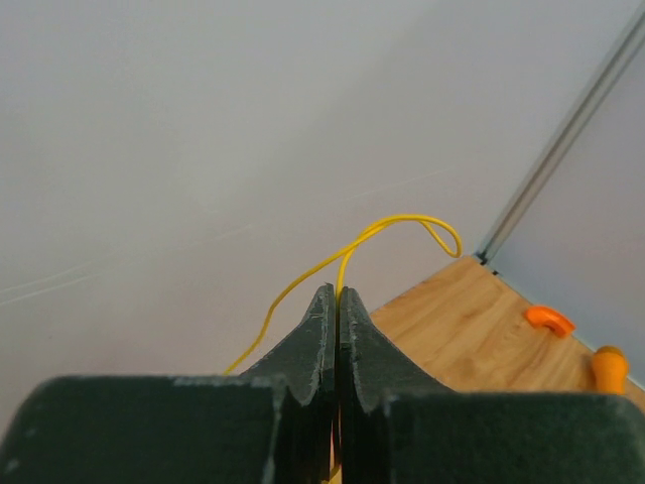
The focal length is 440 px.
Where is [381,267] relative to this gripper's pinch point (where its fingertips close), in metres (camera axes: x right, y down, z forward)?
(0.067, 0.013, 0.381)

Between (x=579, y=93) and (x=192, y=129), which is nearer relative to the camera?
(x=192, y=129)

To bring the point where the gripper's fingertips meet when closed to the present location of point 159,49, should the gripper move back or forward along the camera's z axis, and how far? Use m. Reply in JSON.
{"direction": "forward", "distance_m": 0.032}

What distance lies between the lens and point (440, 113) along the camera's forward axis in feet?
1.268

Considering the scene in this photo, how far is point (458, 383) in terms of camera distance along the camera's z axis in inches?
22.13

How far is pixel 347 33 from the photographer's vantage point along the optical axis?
248mm

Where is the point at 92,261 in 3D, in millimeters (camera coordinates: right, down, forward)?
(-116, 10, 225)

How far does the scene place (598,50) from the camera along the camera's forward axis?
1.942 ft

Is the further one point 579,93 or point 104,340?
point 579,93

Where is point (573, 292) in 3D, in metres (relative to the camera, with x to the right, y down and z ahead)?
(0.464, 0.094, 0.777)

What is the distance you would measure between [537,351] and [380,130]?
0.504 metres

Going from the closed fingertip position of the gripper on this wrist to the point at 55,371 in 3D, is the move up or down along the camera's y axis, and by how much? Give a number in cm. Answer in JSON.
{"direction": "down", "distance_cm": 5.6}

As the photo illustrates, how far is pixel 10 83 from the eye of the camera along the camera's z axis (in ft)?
0.505

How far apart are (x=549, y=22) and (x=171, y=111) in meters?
0.406

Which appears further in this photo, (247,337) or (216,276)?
(247,337)

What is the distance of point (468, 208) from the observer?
63.2cm

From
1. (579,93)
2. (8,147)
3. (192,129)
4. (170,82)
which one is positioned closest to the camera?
(8,147)

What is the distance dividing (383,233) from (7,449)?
448 millimetres

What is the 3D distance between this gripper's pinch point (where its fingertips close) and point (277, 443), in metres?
0.118

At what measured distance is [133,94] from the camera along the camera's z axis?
0.610 feet

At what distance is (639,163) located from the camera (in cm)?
65.8

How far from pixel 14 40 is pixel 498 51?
1.226ft

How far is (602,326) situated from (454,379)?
0.385 metres

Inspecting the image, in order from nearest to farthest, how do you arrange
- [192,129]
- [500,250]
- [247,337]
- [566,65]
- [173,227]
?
[192,129]
[173,227]
[247,337]
[566,65]
[500,250]

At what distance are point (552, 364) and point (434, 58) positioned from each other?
1.741 ft

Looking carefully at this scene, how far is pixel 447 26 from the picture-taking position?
31.1 centimetres

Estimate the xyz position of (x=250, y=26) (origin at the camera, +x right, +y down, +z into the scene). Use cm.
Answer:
(-3.3, -10.0, 20.3)
